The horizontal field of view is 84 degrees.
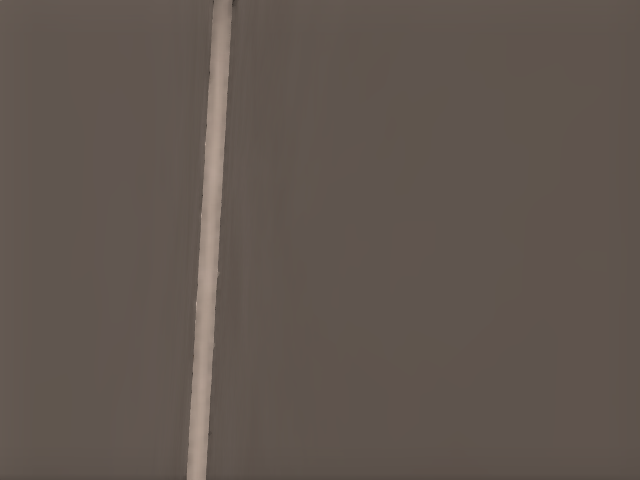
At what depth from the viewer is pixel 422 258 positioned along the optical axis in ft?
0.370

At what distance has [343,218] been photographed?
0.587ft

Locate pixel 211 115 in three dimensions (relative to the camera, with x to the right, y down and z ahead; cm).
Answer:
(-46.9, -53.8, 154.1)

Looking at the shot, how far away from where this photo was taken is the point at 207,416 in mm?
1550

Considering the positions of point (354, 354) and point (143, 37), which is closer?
point (143, 37)

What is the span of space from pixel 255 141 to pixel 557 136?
0.501 meters

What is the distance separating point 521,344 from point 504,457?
0.086 feet

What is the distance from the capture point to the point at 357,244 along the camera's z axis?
0.528 feet

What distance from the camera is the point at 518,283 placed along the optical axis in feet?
0.257

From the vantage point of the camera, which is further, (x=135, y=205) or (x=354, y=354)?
(x=354, y=354)

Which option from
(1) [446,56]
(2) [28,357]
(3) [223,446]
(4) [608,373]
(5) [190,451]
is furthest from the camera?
(5) [190,451]

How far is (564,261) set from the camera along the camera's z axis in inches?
2.70

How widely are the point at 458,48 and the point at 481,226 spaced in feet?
0.173

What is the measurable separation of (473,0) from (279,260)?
0.252 metres

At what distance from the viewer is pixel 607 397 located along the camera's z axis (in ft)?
0.197

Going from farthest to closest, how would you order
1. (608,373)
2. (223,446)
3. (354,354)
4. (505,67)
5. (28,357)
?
1. (223,446)
2. (354,354)
3. (505,67)
4. (608,373)
5. (28,357)

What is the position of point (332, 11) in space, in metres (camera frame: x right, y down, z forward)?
(0.007, -0.137, 0.214)

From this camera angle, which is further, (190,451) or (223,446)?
(190,451)

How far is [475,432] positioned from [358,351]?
7.0cm

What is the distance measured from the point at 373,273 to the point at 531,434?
0.079m

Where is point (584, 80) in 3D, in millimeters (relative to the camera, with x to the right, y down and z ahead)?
(50, -30, 67)

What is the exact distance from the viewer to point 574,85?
69 mm

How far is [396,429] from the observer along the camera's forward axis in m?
0.122
